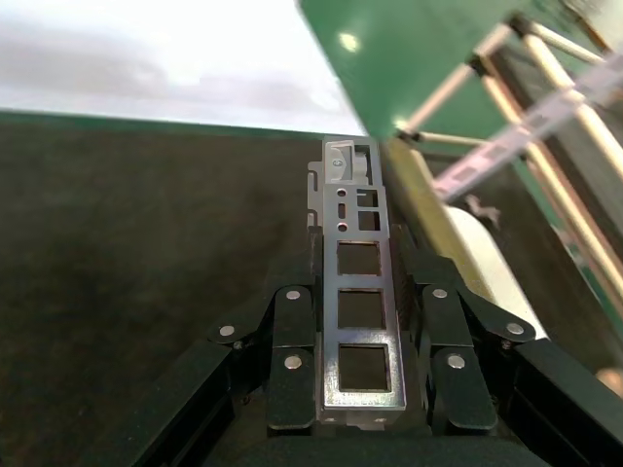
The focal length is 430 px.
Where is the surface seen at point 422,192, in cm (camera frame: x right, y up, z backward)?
(11.4, 4.2, -42.6)

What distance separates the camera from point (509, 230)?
1332 millimetres

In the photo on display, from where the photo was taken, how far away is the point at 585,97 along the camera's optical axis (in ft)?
1.368

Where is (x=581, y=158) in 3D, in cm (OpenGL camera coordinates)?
(55.5, 15.5, -83.8)

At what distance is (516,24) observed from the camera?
2.972 ft

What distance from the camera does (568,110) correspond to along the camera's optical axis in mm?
433

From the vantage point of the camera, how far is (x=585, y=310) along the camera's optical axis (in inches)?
53.27

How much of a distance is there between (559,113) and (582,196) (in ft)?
1.569

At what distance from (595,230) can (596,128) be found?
0.646 feet

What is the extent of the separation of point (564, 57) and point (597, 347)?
0.888 m

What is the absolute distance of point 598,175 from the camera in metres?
0.822

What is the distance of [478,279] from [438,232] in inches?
2.29

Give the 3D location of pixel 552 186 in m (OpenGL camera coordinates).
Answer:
(0.508, 0.100, -0.865)

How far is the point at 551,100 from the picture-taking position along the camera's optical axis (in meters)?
0.448

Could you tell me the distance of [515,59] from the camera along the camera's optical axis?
37.15 inches

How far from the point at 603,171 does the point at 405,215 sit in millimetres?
662

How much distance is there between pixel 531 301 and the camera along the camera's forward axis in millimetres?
1220
